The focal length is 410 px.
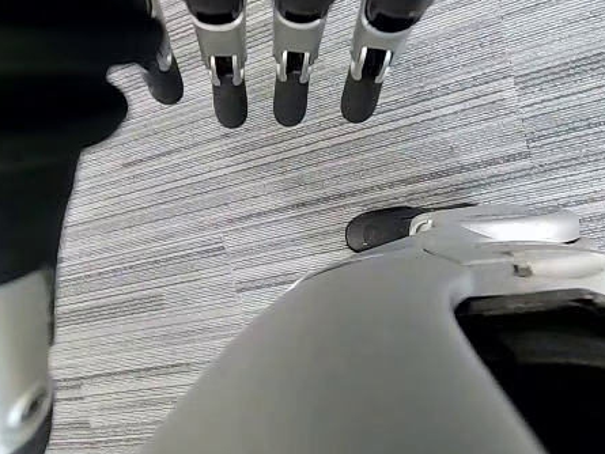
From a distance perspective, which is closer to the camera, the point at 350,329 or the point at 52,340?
the point at 52,340

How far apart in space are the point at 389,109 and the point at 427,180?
10.5cm

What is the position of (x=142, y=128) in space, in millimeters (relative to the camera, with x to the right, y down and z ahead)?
(-252, -155, 623)

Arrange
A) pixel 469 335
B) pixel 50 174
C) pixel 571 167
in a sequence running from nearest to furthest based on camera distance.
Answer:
pixel 50 174
pixel 469 335
pixel 571 167

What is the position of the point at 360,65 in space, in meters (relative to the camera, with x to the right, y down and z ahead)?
(0.019, -0.054, 0.139)

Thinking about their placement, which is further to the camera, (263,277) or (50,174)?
(263,277)

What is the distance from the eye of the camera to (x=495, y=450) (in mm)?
64

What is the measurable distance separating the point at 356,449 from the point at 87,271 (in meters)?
0.701

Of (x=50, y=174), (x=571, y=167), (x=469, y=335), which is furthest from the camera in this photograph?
(x=571, y=167)

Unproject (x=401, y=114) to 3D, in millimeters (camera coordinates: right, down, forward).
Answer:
(129, -147, 550)

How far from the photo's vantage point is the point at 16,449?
0.210 feet

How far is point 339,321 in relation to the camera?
0.102 metres

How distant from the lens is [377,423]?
74 millimetres

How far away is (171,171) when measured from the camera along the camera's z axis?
616mm

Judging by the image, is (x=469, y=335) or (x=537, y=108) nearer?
(x=469, y=335)

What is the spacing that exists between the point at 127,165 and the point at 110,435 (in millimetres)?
455

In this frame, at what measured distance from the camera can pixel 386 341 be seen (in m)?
0.092

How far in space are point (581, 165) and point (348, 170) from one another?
0.894 feet

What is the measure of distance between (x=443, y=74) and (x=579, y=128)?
17.0 cm

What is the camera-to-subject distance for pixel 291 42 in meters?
0.137

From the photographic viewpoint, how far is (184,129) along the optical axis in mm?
607

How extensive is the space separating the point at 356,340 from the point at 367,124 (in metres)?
0.496

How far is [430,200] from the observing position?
55.1 centimetres
